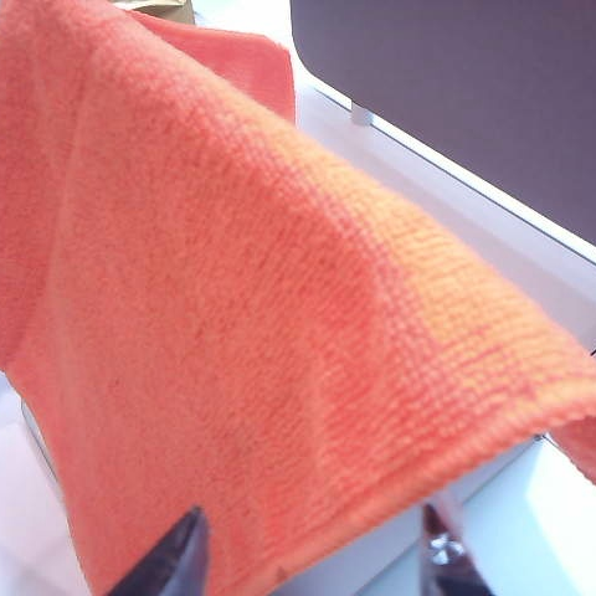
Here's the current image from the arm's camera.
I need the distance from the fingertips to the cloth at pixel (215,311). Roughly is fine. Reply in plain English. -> 6 centimeters in a straight line.
